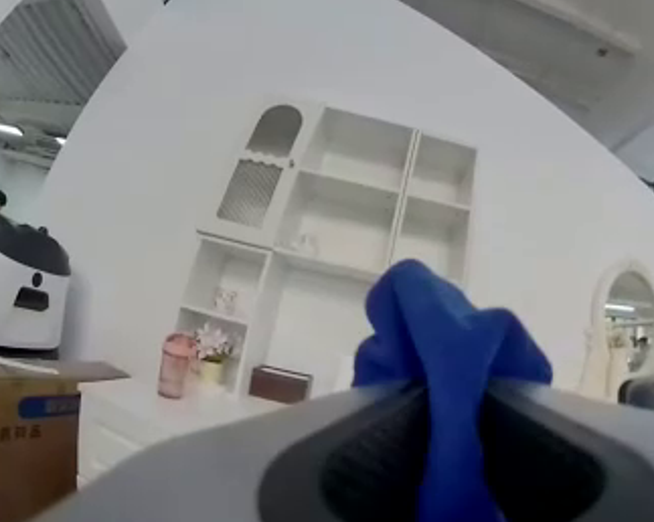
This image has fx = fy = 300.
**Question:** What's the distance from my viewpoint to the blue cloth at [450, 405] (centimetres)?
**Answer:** Estimated at 9.6 cm.

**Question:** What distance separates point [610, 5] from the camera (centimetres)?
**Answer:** Maybe 237.8 cm.

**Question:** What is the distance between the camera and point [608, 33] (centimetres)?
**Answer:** Roughly 272.5 cm from the viewpoint.

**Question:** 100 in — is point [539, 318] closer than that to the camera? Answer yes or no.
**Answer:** yes

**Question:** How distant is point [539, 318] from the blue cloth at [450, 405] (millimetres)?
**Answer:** The distance is about 1459 mm.

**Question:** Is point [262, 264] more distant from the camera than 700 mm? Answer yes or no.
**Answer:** yes

